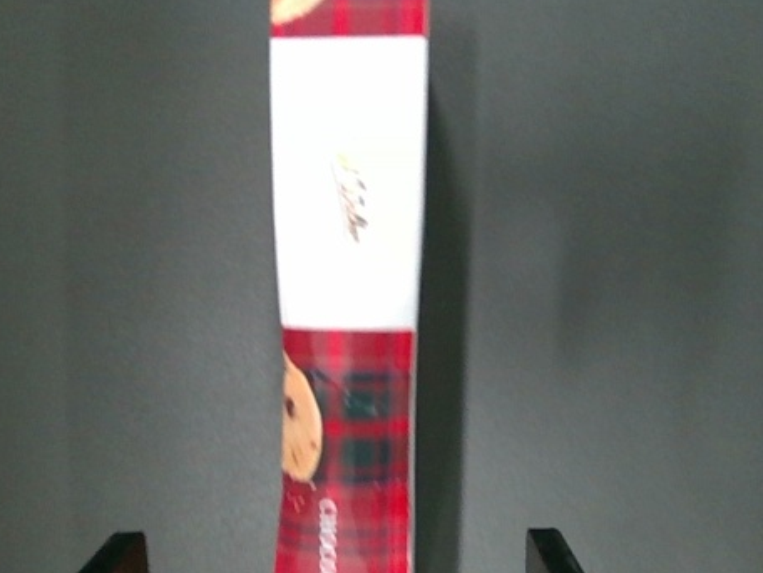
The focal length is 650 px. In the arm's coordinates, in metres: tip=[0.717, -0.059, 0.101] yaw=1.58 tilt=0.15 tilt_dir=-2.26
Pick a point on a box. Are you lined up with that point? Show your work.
Box: pixel (347, 414)
Where the gripper would land: (338, 516)
Offset right in the picture ≈ 0.002 m
Offset up in the picture ≈ 0.028 m
Picture right, in the arm's axes = (cos(yaw), sin(yaw)) = (cos(1.58), sin(1.58)) = (-0.009, 1.000)
Picture up, in the arm's axes = (-sin(yaw), cos(yaw)) = (-1.000, -0.009)
Move = offset right * picture right + offset up * picture up = 0.002 * (-0.009, 1.000) + 0.028 * (-1.000, -0.009) = (-0.028, 0.002) m
Goal = tip + move = (0.717, -0.059) + (-0.028, 0.002) = (0.689, -0.057) m
Distance to move = sqrt((-0.028)^2 + 0.002^2) = 0.028 m
Lined up (within 0.02 m)? 0.028 >= 0.02, so no
